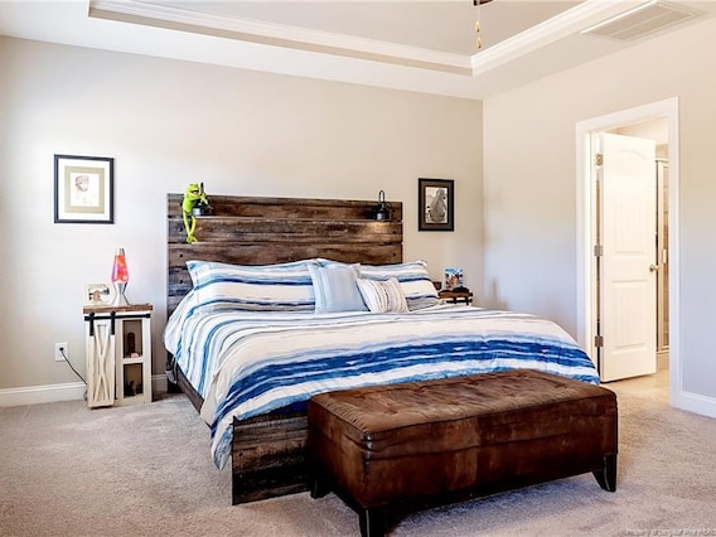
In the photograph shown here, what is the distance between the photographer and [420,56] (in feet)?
15.5

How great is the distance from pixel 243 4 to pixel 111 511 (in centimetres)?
303

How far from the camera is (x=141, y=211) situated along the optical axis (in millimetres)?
4395

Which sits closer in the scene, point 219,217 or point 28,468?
point 28,468

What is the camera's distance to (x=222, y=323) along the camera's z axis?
3.24 m

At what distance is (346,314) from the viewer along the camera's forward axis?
374cm

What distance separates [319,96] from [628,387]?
3396 millimetres

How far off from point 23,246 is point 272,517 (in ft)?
9.32

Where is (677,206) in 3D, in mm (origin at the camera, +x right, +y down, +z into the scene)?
(2125, -415, 3943)

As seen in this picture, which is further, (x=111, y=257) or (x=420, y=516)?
(x=111, y=257)

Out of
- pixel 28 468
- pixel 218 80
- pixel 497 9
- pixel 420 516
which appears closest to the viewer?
pixel 420 516

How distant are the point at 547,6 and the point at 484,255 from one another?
2467 millimetres

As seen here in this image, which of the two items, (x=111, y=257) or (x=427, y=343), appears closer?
(x=427, y=343)

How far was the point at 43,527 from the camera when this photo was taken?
2.25m

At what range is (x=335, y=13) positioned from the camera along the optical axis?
12.9 ft

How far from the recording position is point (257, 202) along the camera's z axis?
4.73m

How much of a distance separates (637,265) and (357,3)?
3078mm

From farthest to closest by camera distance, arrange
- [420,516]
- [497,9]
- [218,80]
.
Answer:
[218,80]
[497,9]
[420,516]

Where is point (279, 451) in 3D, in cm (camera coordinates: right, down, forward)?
(-34, 79, 254)

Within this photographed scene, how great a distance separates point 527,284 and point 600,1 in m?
2.36

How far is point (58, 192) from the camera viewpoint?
13.6 feet

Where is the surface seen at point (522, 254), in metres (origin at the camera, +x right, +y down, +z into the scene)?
(1.47, -0.13, 5.30)

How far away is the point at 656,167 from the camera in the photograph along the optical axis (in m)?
5.50
